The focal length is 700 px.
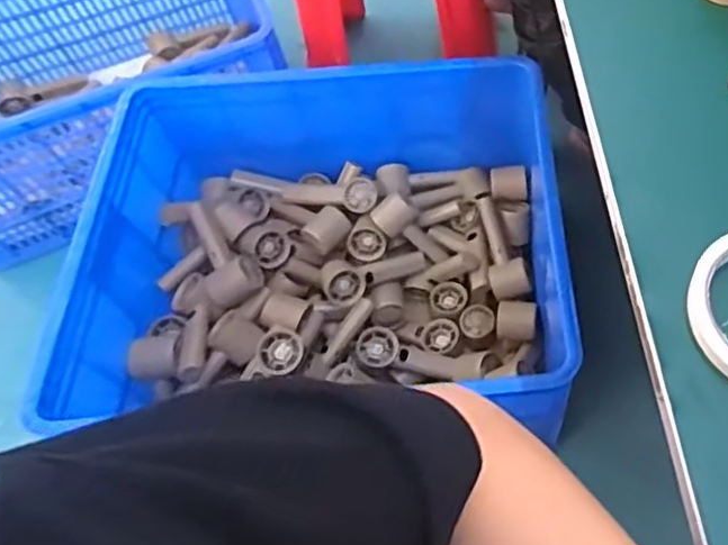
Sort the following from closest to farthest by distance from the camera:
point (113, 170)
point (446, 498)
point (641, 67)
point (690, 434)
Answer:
point (446, 498) → point (690, 434) → point (641, 67) → point (113, 170)

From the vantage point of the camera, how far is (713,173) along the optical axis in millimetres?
416

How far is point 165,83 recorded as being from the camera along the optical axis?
1008 mm

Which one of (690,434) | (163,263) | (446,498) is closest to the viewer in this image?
(446,498)

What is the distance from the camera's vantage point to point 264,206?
1.149 meters

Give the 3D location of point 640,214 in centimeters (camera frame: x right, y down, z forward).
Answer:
(17.1, -3.6, 40.9)

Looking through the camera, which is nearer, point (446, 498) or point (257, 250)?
point (446, 498)

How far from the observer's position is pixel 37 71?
1409 mm

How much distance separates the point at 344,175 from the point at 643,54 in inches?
27.80

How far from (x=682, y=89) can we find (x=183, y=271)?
0.781 metres

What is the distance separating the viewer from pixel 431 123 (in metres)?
1.112

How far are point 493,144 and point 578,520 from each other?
0.890m

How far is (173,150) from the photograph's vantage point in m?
1.085

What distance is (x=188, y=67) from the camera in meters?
1.092

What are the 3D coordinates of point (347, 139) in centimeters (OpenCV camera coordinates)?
(-2.3, -22.4, 116.6)

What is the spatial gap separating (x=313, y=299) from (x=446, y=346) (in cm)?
20.9

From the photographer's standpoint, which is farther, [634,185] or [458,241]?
[458,241]

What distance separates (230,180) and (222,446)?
98.2cm

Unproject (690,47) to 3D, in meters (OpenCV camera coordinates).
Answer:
(0.234, -0.162, 0.451)

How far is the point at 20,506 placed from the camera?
15.9 cm

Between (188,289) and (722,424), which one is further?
(188,289)

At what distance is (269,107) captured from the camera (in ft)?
3.549

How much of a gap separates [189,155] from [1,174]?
0.265 meters
